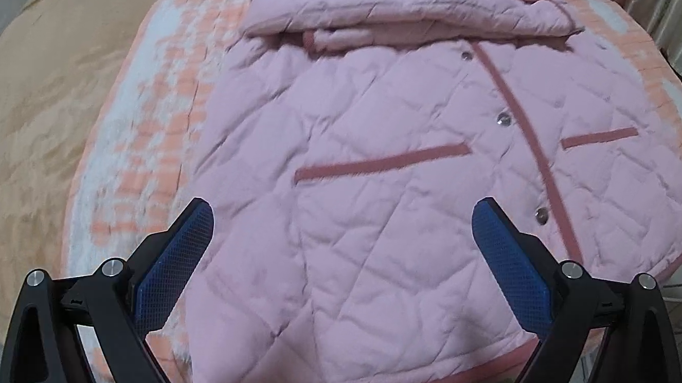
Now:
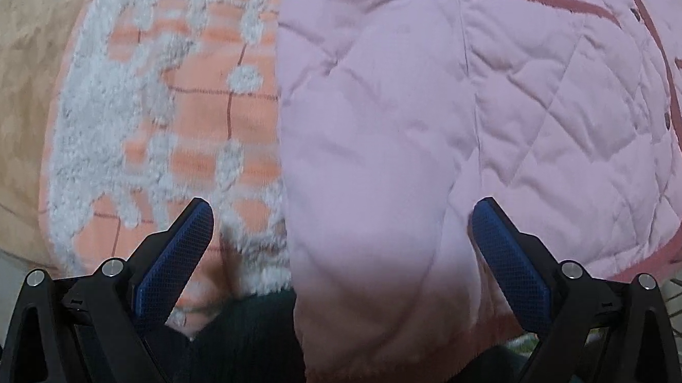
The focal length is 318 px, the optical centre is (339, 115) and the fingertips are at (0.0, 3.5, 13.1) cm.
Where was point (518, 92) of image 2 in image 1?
[336, 258]
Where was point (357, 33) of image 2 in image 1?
[225, 236]
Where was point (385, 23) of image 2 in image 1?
[242, 225]
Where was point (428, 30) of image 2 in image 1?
[270, 223]
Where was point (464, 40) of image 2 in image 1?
[297, 224]
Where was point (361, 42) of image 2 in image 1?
[226, 242]
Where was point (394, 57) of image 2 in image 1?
[245, 250]
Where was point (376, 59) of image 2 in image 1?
[233, 254]
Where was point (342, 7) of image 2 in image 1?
[217, 216]
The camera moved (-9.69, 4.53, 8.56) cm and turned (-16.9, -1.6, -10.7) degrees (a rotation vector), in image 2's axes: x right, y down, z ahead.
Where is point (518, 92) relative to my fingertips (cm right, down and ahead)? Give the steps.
Match in image 1: (336, 258)
Lens distortion: too large to triangulate
Estimated depth ≈ 13.8 cm
Right of the camera ≈ 8.7 cm
Down from the camera ≈ -1.1 cm
From the fingertips = (right, down, depth) - fingertips = (8.7, -1.1, 13.8) - (0.0, 3.5, 13.1) = (8.7, -4.6, 0.7) cm
Between the fingers? no
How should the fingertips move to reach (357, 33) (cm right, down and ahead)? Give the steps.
Match in image 1: (225, 236)
Lens distortion: too large to triangulate
Estimated depth ≈ 14.2 cm
Right of the camera = (x - centre x) × depth / focal length = (357 - 339) × 14.2 / 318 = 0.8 cm
Down from the camera = (y - centre y) × depth / focal length = (33 - 115) × 14.2 / 318 = -3.7 cm
From the fingertips = (right, down, depth) - fingertips = (0.8, -3.7, 14.2) - (0.0, 3.5, 13.1) = (0.8, -7.2, 1.1) cm
Between the fingers? no
